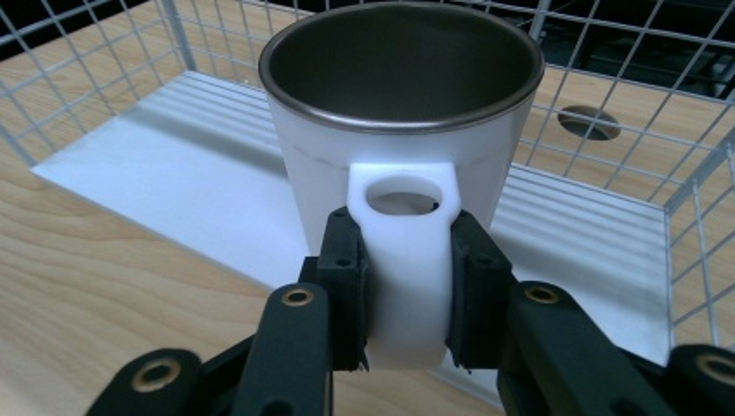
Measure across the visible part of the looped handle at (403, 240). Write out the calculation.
Actual span ≈ 4.9 cm
Edge pixels: (403, 165), (403, 368)
Span in pixels = 368 − 165 = 203 px
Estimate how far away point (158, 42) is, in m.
0.42
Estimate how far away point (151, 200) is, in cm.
23.7
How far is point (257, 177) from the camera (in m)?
0.25
